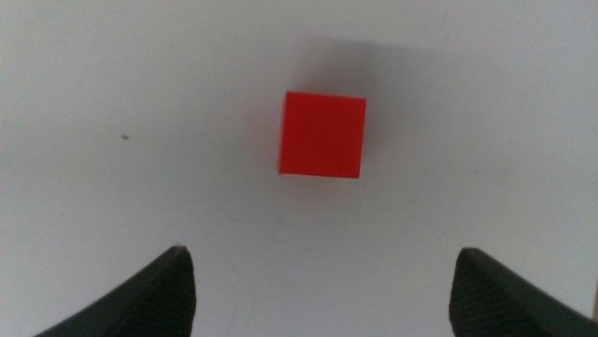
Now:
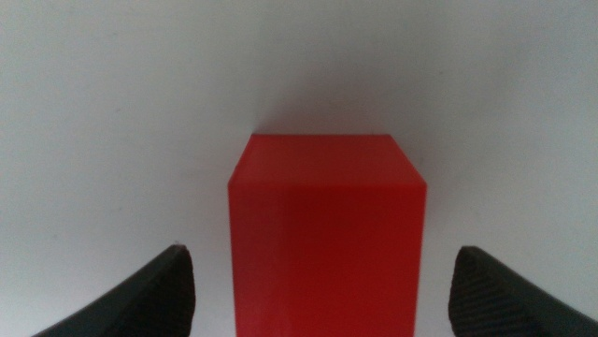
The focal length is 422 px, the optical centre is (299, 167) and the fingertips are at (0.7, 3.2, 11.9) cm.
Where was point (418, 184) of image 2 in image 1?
[361, 98]
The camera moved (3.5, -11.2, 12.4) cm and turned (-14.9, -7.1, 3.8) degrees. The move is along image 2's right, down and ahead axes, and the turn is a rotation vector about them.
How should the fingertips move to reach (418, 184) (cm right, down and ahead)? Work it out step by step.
Same point in image 1: (361, 98)
Lens distortion: small
With the camera's turn undone = (361, 98) rotated by (14.9, 7.1, -3.8) degrees = (414, -33)
Shift in y = -33 - 184 = -217 px
Pixels from centre = -33 - 167 = -200 px
Depth = (focal length * move down - pixels from centre * move ahead) / shift = (422 * (-11.2) - (-200) * 12.4) / (-217) = (-4726.4 - (-2480)) / (-217) = -2246.4 / (-217) = 10.4 cm
Right of the camera = (x - centre x) * depth / focal length = (418 - 299) * 10.4 / 422 = 2.9 cm
Down from the camera = (y - centre y) * depth / focal length = (184 - 167) * 10.4 / 422 = 0.4 cm
From the fingertips = (right, down, depth) - fingertips = (2.9, 0.4, 10.4) - (0.7, 3.2, 11.9) = (2.2, -2.8, -1.5) cm
If I closed now, would that point be between the fingertips? no
